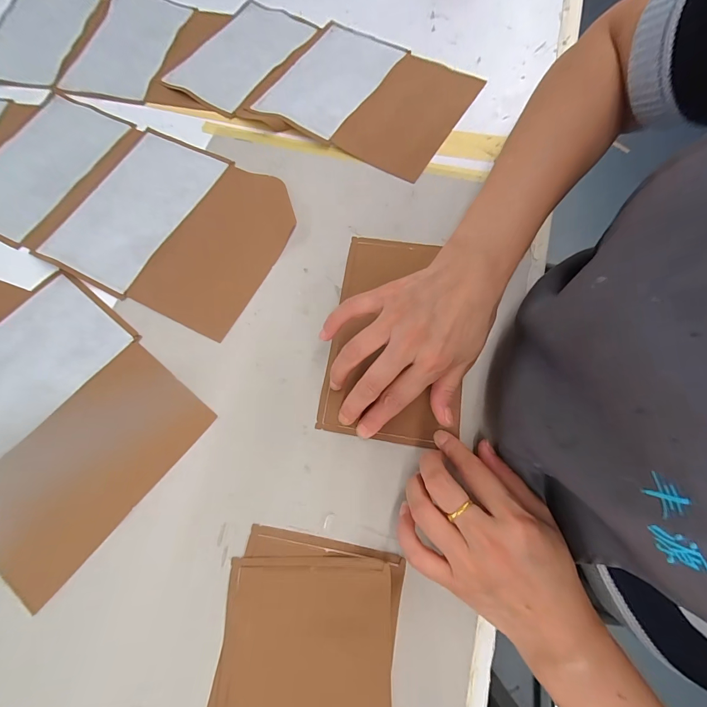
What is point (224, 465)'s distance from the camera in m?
0.275

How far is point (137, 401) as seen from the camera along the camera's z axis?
0.306 meters

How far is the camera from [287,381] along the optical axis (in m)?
0.296

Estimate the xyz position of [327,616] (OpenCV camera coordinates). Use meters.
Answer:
(-0.017, 0.176, 0.231)

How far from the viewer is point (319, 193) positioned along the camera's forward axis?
0.362 m

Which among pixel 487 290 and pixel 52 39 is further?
pixel 52 39

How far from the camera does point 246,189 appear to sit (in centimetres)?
36.6

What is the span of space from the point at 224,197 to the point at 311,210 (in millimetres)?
94

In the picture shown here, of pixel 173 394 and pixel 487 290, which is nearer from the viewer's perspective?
pixel 487 290

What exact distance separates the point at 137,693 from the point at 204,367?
0.225 m

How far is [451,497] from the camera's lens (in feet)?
0.711

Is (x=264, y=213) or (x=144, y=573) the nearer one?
(x=144, y=573)

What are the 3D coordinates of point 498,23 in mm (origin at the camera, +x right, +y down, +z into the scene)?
(188, -427, 447)

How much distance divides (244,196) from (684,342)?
369 mm

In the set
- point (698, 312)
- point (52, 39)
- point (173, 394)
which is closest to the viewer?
point (698, 312)

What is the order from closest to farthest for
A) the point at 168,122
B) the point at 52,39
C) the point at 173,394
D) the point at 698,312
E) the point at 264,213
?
1. the point at 698,312
2. the point at 173,394
3. the point at 264,213
4. the point at 168,122
5. the point at 52,39

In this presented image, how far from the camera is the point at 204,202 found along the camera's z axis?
1.172 ft

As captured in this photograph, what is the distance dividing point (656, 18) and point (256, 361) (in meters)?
0.362

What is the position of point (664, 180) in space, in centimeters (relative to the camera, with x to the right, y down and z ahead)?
(16.0, -8.9, 17.7)

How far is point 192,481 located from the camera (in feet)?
0.896

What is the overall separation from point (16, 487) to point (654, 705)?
0.445 m

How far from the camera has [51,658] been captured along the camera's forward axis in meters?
0.234
